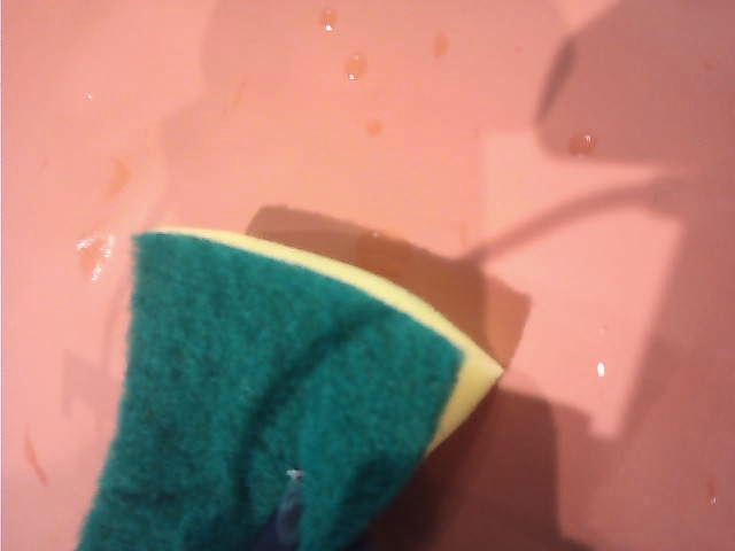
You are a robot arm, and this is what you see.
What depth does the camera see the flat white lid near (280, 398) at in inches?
I don't see any flat white lid in this image.
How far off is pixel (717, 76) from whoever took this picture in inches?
3.4 in
